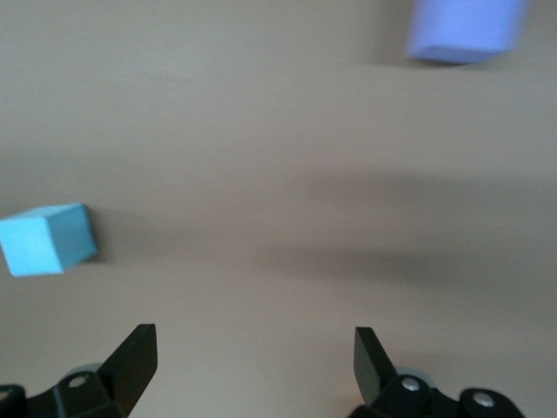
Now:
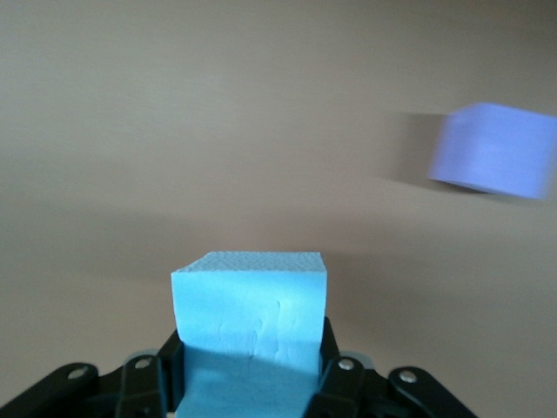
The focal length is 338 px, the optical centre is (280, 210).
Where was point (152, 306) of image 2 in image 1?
[166, 212]
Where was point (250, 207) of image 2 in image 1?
[240, 107]
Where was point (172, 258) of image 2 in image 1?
[177, 165]
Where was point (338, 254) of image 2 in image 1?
[327, 142]
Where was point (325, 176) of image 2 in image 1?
[308, 66]
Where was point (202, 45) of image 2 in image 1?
out of view
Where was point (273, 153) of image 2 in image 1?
[256, 50]
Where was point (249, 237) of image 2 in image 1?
[243, 136]
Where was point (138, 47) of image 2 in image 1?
out of view
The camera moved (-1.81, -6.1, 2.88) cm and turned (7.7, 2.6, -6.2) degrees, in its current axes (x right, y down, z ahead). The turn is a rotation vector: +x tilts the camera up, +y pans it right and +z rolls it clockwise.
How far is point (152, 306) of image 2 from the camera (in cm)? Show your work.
Same point in image 1: (166, 212)
Lens distortion: small
With the camera's turn undone = (166, 212) rotated by (-7.7, -2.6, 6.2) degrees = (146, 245)
Disparity in y = 245 - 306 = -61 px
Pixels from centre = 245 - 210 = 35 px
Depth = (focal length * move down - pixels from centre * move ahead) / disparity = (338 * (-6.1) - 35 * 2.88) / (-61) = (-2061.8 - 100.8) / (-61) = -2162.6 / (-61) = 35.5 cm
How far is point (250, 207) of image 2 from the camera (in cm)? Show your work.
Same point in image 1: (240, 107)
Lens distortion: small
With the camera's turn undone = (240, 107) rotated by (-7.7, -2.6, 6.2) degrees = (235, 150)
Disparity in y = 150 - 207 = -57 px
Pixels from centre = 150 - 210 = -60 px
Depth = (focal length * move down - pixels from centre * move ahead) / disparity = (338 * (-6.1) - (-60) * 2.88) / (-57) = (-2061.8 - (-172.8)) / (-57) = -1889 / (-57) = 33.1 cm
